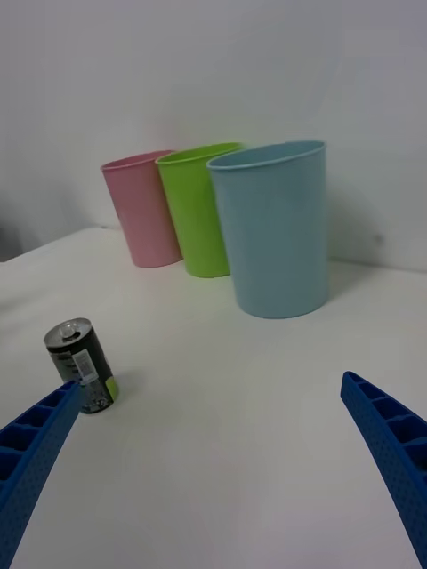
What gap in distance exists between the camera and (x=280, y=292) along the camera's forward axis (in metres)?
0.486

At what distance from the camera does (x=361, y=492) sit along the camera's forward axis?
27.4 cm

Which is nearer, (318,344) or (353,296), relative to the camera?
(318,344)

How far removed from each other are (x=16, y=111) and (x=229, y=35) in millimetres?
939

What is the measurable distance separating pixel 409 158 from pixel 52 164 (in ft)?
3.655

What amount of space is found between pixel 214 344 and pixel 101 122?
0.724 m

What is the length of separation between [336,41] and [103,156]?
2.246 feet

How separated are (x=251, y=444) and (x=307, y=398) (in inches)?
3.13

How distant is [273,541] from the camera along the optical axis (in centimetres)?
25.5

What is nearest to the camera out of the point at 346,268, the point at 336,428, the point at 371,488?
the point at 371,488

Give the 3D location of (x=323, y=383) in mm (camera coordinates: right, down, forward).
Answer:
(124, 106, 382)

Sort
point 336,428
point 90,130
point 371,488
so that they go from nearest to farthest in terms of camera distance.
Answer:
point 371,488 → point 336,428 → point 90,130

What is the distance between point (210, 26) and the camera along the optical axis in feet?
1.944

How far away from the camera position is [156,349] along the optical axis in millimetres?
497

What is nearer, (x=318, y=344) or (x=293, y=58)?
(x=318, y=344)

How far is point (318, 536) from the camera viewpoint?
0.828 ft

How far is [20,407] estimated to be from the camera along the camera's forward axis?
0.441 metres

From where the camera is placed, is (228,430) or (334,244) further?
(334,244)

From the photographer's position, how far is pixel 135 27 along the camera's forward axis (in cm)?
69.5

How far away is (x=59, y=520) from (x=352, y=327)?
1.267 feet

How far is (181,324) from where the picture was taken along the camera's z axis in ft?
1.790

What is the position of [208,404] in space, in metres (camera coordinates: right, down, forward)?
(-0.001, 0.130, 0.388)

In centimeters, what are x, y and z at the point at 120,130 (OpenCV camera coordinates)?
(-22.5, -39.5, 87.4)
